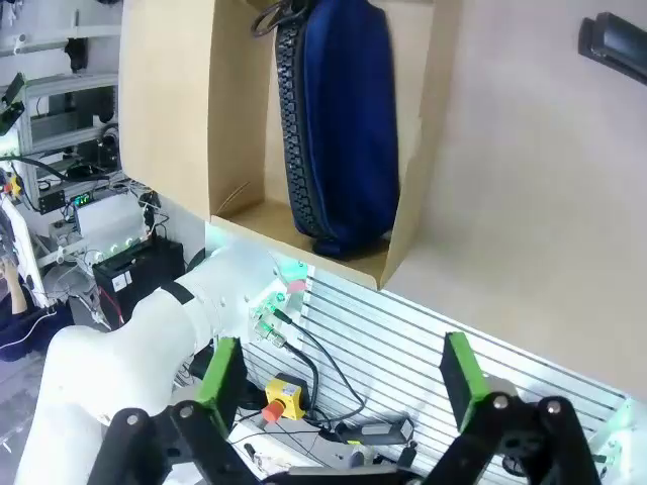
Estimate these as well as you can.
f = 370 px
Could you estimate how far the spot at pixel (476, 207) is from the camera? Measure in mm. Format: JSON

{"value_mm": 297}

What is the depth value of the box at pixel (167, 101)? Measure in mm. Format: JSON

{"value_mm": 335}

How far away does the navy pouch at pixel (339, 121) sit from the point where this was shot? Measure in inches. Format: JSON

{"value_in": 10.3}

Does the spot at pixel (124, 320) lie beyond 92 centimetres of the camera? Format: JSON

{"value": true}

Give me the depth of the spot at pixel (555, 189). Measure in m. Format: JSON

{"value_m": 0.255}

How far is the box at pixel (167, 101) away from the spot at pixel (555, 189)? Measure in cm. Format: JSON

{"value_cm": 37.8}

